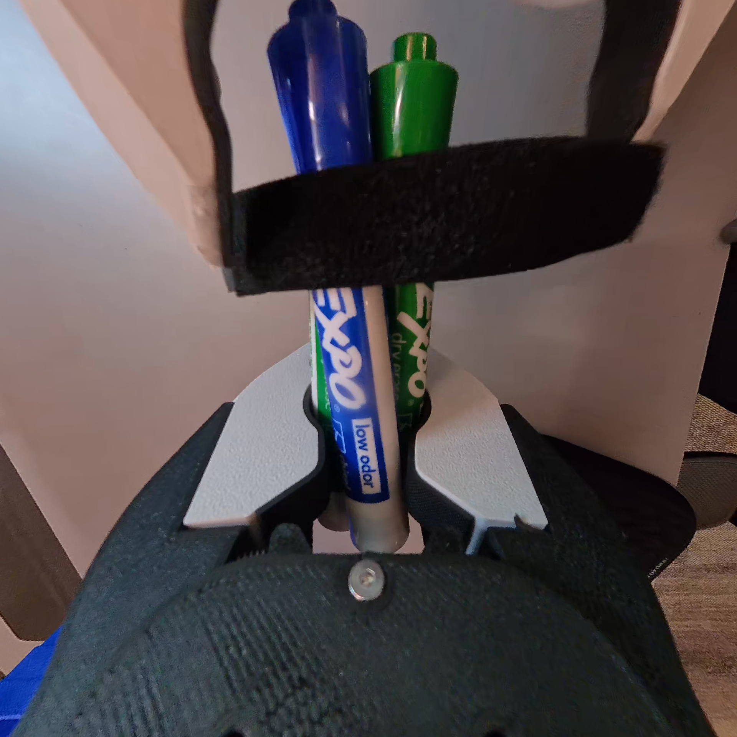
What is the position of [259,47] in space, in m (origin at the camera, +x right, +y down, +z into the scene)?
(-0.059, -0.174, 0.167)

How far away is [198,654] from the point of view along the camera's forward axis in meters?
0.042

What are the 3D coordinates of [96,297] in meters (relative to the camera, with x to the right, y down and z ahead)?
(-0.196, -0.051, 0.222)

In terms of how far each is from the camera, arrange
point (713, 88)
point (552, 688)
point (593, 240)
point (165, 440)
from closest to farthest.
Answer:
point (552, 688) → point (593, 240) → point (713, 88) → point (165, 440)

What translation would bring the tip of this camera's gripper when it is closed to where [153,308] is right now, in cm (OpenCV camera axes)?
(-15.4, -3.4, 7.8)

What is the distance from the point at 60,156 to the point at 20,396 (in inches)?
7.62

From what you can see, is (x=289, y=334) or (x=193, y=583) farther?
(x=289, y=334)

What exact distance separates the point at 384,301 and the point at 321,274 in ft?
0.054

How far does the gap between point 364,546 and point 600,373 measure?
208 millimetres

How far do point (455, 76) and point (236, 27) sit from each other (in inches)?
7.26

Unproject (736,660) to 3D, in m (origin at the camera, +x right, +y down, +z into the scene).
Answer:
(1.596, 1.269, 1.343)

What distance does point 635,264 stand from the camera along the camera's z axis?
18.8 cm

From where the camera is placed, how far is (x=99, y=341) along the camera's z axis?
0.767 feet

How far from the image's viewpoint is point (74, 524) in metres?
0.301

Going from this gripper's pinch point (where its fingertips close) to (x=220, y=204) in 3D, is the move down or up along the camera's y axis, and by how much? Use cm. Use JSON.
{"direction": "up", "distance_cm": 1.9}

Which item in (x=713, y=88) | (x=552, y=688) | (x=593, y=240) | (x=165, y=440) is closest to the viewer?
(x=552, y=688)

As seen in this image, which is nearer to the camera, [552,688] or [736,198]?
[552,688]

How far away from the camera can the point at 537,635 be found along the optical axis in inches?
1.74

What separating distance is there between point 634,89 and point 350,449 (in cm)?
9.6

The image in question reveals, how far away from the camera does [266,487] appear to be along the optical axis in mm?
68

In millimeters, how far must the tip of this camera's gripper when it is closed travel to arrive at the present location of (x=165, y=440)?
217

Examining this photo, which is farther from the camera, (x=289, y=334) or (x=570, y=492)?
(x=289, y=334)

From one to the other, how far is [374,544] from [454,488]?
3.4 cm

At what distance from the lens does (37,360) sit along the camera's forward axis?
0.243m

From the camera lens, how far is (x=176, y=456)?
2.97 inches

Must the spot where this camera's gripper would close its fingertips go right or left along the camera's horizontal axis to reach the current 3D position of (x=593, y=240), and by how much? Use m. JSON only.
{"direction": "right", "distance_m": 0.045}

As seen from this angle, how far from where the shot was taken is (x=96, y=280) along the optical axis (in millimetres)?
218
